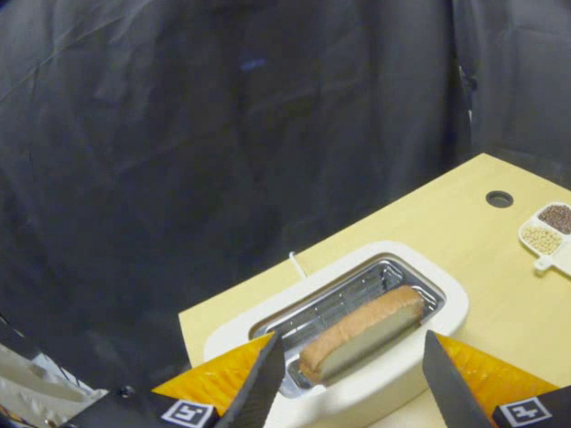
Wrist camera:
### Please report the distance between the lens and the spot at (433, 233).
roughly 17.5 in

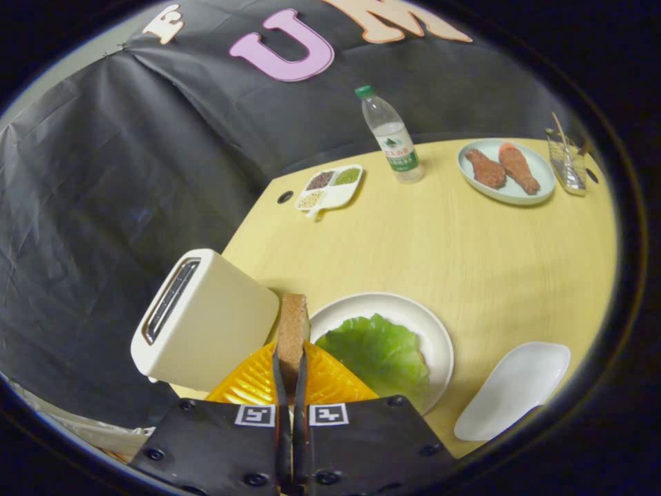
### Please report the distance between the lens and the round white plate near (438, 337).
roughly 8.2 in

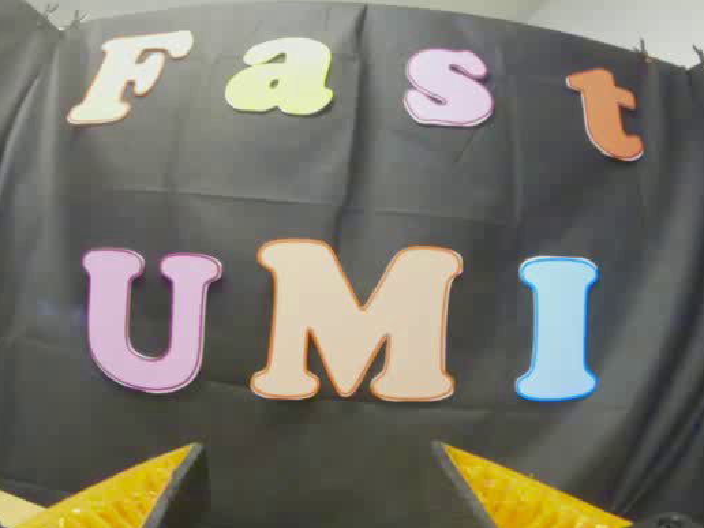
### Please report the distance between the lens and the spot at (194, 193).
roughly 32.4 in

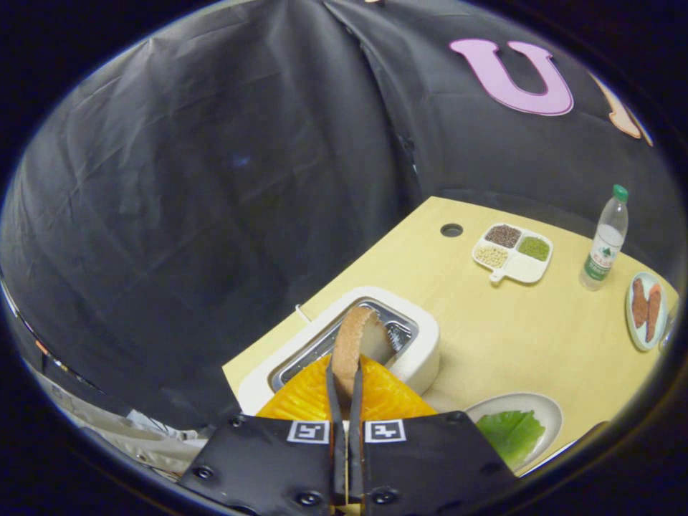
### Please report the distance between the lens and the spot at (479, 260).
roughly 15.6 in

